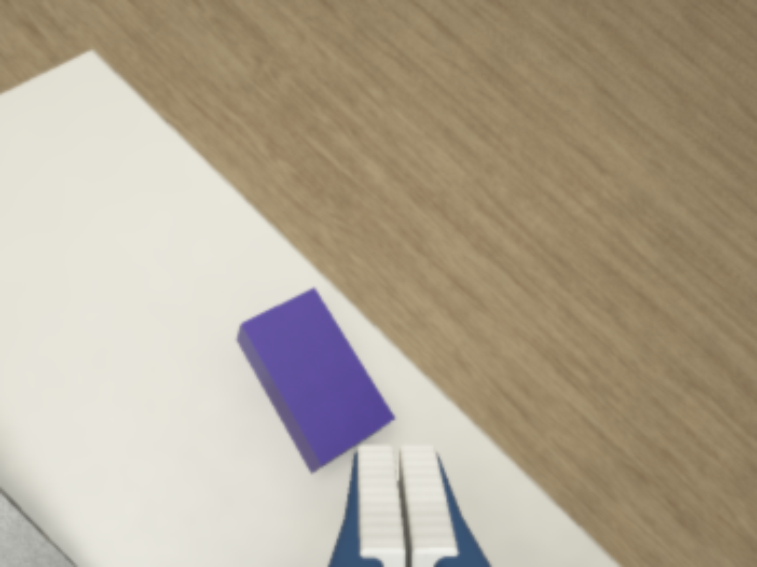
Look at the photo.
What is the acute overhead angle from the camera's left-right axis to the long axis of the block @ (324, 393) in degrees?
56

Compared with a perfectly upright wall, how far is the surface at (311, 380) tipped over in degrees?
90

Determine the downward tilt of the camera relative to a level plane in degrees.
61

